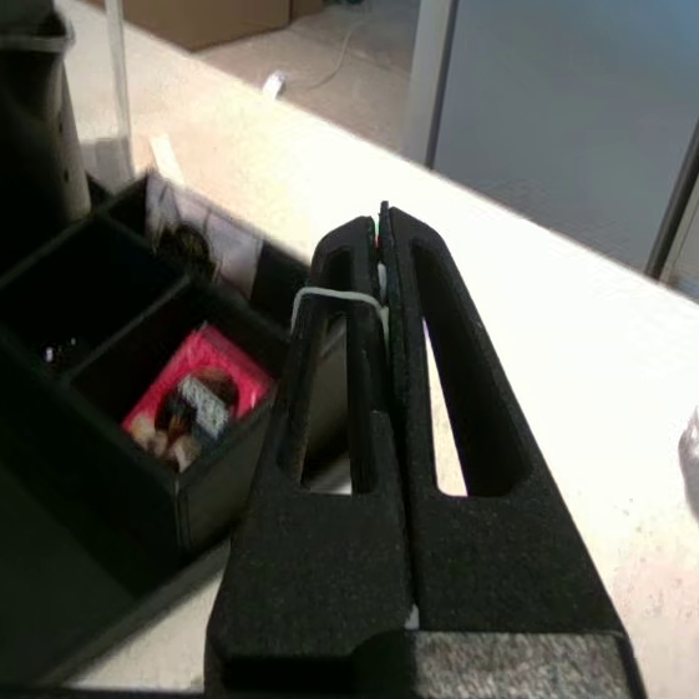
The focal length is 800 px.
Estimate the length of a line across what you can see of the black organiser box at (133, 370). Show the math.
Real size ~ 12.5 cm
Edge pixels: (52, 478), (207, 273)
Apparent size = sqrt((207 - 52)**2 + (478 - 273)**2) = 257 px
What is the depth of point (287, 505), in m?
0.080
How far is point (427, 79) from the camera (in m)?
1.865
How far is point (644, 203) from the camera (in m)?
1.546
